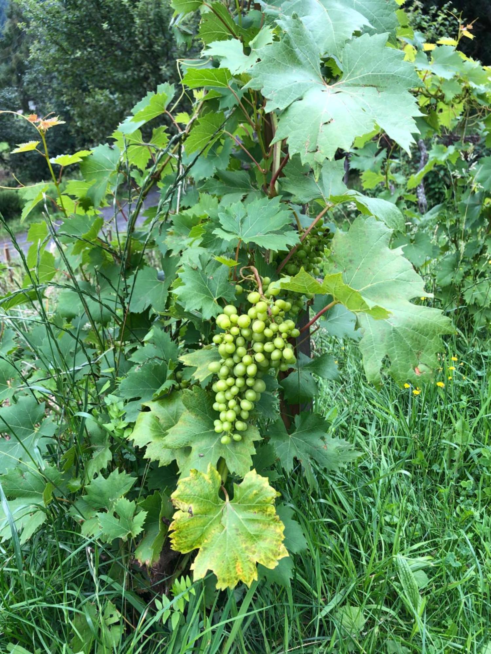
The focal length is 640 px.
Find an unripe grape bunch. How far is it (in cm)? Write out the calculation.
Pixel: (248, 357)
Edges: (221, 440), (268, 280)
Size in pixels = √((268 − 221)² + (440 − 280)²) = 167 px
True size ≈ 17.0 cm
Depth = focal length × true size ÷ size in pixels = 640 × 17.0 ÷ 167 = 65.1 cm
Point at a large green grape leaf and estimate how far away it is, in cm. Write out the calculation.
Pixel: (337, 99)
Edges: (251, 78), (416, 106)
Size in pixels = √((416 − 251)² + (106 − 78)²) = 167 px
True size ≈ 17.0 cm
Depth = focal length × true size ÷ size in pixels = 640 × 17.0 ÷ 167 = 65.1 cm
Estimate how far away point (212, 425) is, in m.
0.70
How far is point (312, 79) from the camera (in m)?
0.67
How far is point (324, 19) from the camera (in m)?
0.69
